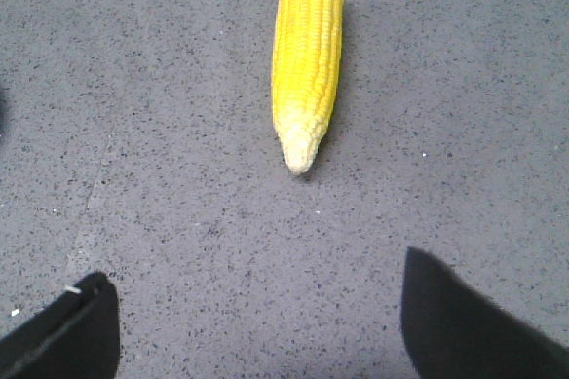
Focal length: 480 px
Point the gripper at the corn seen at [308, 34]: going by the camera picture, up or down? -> Up.
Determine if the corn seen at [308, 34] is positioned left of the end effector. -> Nope.
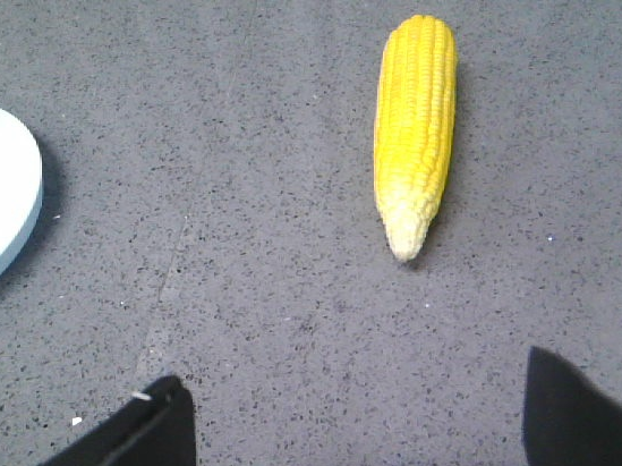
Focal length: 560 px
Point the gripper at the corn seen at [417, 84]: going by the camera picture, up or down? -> Up.
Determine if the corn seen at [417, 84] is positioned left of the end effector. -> Nope.
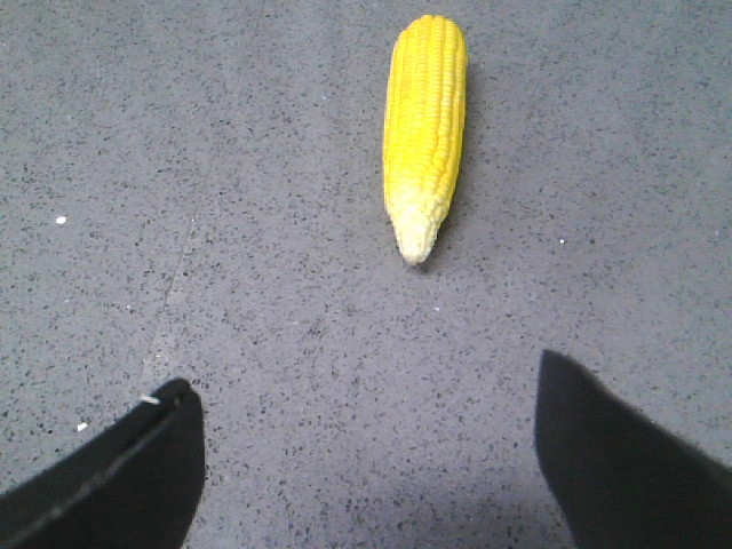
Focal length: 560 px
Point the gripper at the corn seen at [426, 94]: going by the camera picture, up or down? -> Up.
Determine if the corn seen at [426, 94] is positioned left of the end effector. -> Nope.
